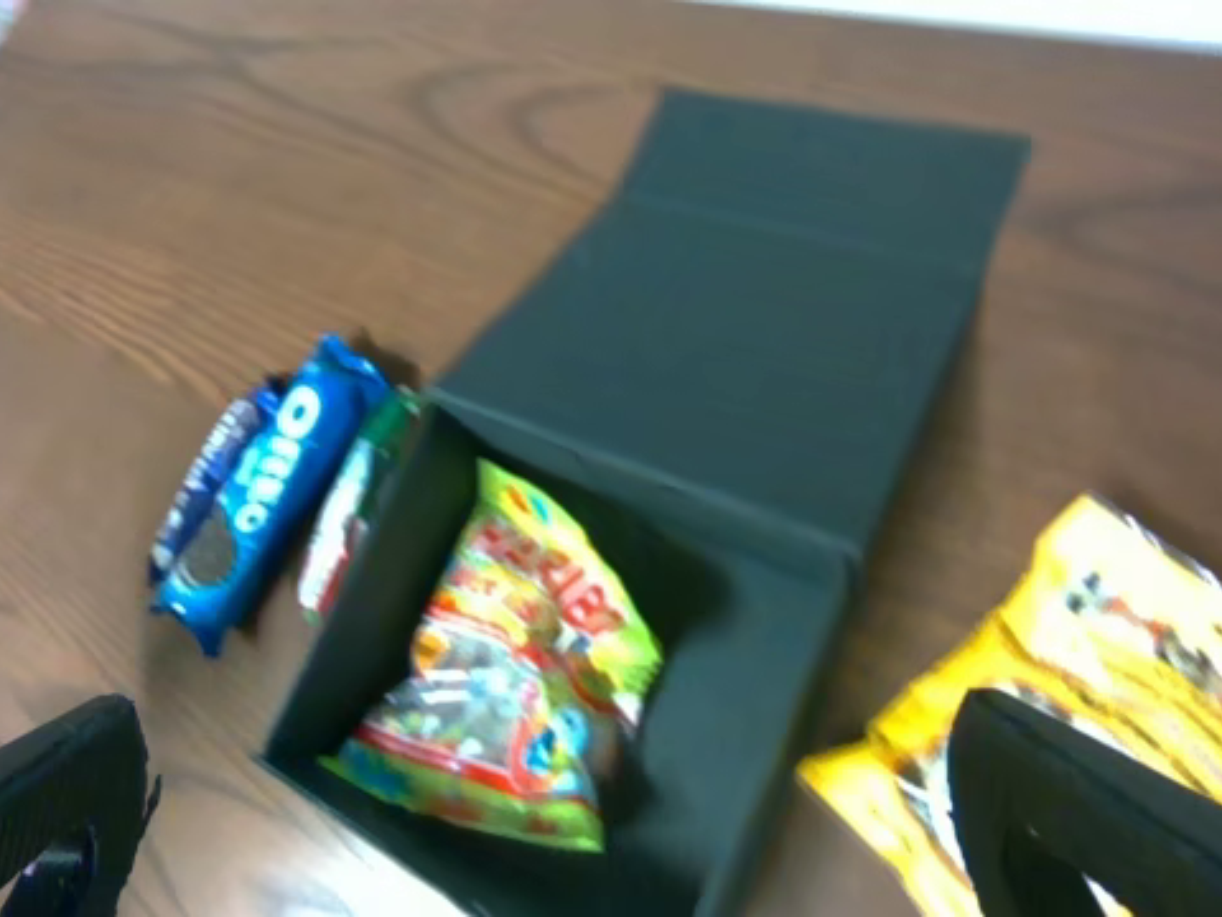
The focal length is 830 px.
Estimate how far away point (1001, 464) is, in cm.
36.2
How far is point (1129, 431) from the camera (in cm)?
34.8
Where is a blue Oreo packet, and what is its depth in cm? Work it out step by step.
Location: (240, 526)
Edge pixels: (174, 615), (342, 345)
Span in pixels = √((342 - 174)² + (615 - 345)²) = 318 px
Real span ≈ 17.6 cm
Depth = focal length · real span / span in pixels = 830 · 17.6 / 318 = 45.9 cm
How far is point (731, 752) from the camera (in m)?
0.361
